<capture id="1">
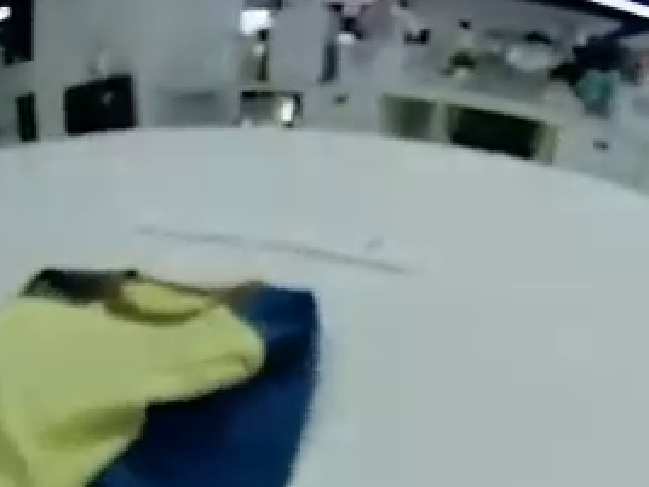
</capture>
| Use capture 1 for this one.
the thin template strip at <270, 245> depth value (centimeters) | 47.8 |
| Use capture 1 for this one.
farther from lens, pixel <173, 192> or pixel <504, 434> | pixel <173, 192> |
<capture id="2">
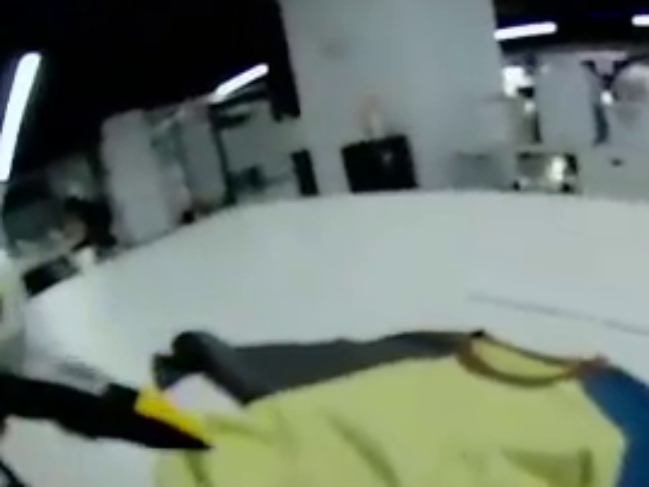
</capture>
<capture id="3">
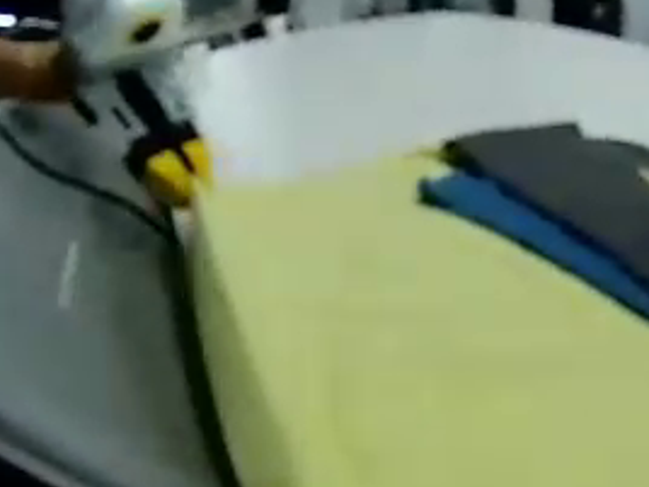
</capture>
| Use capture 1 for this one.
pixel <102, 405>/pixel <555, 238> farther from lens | pixel <555, 238> |
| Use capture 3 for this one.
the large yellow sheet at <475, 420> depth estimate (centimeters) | 14.8 |
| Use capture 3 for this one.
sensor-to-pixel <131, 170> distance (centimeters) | 32.7 |
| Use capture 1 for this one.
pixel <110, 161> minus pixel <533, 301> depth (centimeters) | 55.1 |
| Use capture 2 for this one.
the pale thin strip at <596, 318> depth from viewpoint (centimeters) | 45.3 |
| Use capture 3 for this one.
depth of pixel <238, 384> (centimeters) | 16.5 |
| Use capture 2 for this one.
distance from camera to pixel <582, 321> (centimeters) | 45.6 |
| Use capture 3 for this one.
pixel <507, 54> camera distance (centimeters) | 85.1 |
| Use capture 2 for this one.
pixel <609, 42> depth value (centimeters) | 525.7 |
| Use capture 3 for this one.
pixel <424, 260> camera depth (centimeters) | 24.7 |
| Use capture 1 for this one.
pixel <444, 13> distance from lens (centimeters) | 582.8 |
